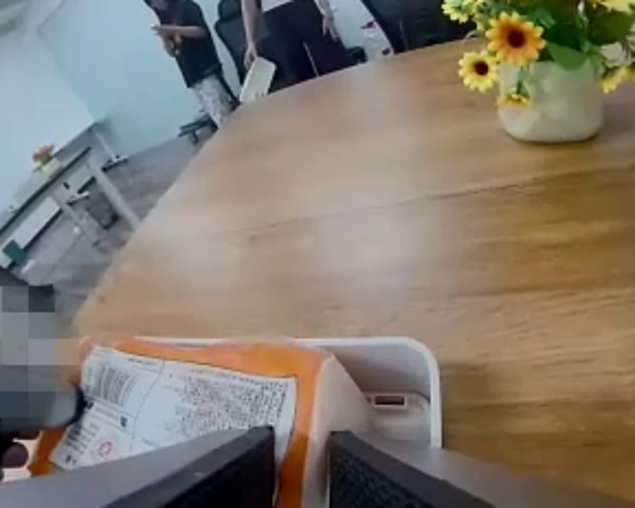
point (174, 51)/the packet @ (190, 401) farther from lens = point (174, 51)
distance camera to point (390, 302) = 0.218 m
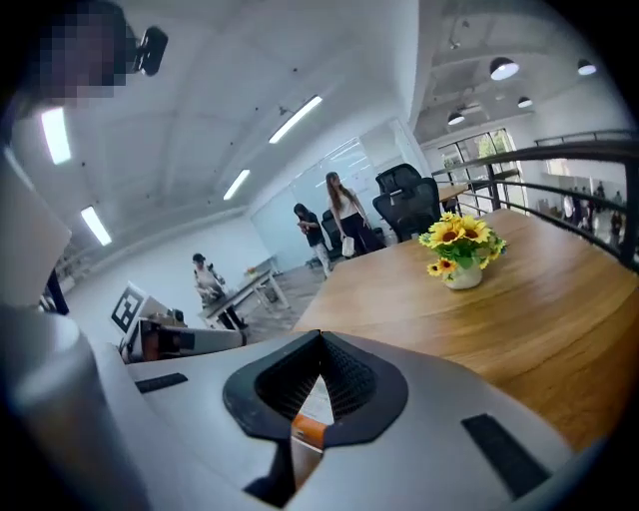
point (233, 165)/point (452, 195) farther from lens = point (233, 165)
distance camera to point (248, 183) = 4.137 m
